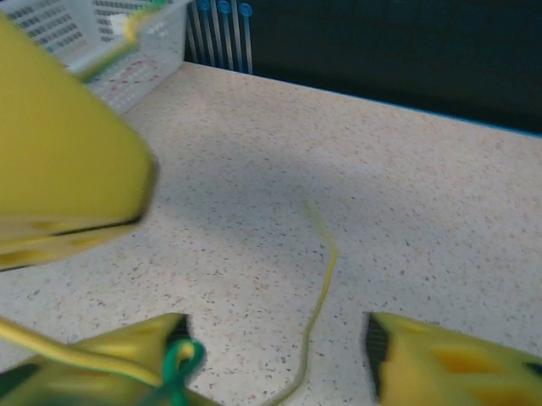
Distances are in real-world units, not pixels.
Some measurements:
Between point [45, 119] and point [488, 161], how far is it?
424mm
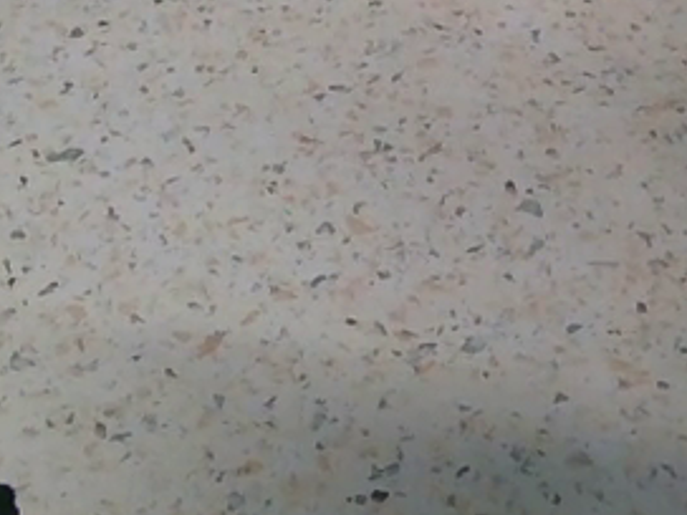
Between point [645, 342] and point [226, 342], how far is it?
80mm
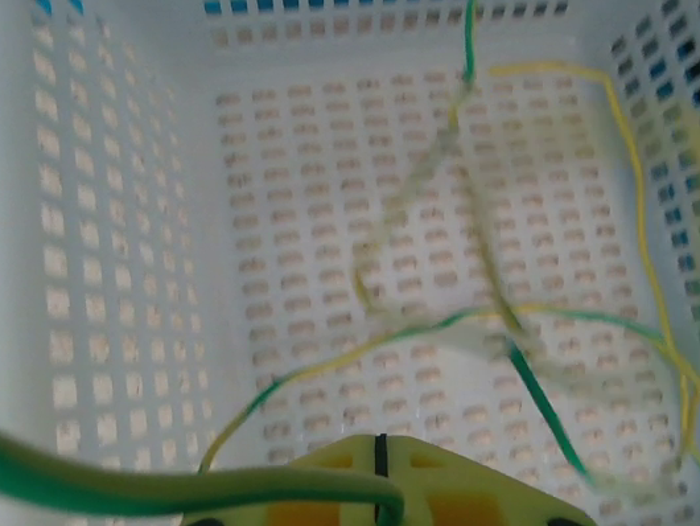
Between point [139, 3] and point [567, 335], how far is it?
212mm
